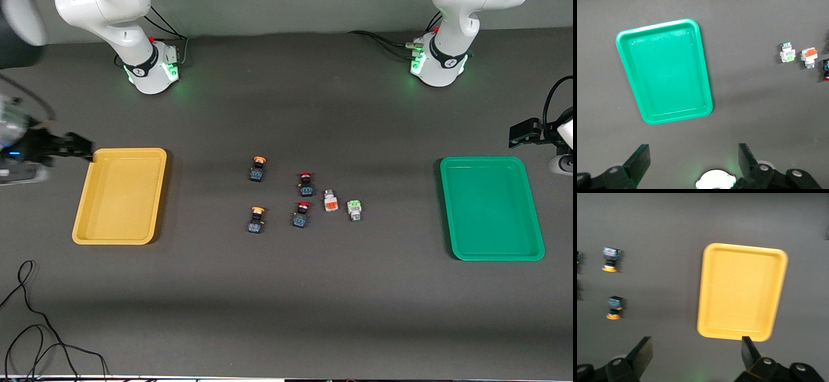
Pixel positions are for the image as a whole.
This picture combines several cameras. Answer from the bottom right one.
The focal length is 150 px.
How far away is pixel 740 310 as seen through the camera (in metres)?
0.558

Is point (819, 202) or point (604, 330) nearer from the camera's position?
point (819, 202)

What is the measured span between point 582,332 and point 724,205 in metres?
0.709

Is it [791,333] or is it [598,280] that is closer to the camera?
[598,280]

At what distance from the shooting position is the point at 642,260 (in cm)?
52.1

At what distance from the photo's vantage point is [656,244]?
506 millimetres

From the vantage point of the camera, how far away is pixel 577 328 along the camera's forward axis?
1.944 ft

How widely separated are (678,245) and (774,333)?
1.575 feet

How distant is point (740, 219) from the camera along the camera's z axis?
48.0 centimetres

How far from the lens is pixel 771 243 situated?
49.7 centimetres

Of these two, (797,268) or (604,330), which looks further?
(604,330)

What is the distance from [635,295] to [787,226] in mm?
567

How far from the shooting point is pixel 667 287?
0.543m

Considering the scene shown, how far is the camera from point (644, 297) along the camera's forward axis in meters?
0.555

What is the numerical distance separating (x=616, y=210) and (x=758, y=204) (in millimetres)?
448

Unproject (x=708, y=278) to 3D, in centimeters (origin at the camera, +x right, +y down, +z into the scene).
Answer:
(1.3, -3.2, 52.6)

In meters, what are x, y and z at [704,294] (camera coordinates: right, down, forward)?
(0.000, 0.021, 0.519)
